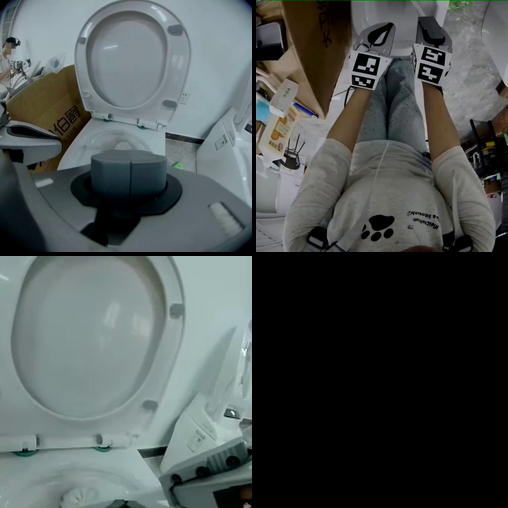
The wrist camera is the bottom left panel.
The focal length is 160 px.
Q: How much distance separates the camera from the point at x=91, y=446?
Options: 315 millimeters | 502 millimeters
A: 315 millimeters
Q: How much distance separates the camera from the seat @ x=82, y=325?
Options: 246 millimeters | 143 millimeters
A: 246 millimeters
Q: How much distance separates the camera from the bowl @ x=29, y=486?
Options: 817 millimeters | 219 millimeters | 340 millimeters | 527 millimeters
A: 219 millimeters
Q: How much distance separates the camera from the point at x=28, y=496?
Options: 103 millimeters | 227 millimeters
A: 227 millimeters
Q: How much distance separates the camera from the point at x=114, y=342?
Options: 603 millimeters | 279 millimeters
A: 279 millimeters
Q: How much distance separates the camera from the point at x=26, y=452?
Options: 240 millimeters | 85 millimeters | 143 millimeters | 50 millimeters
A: 240 millimeters
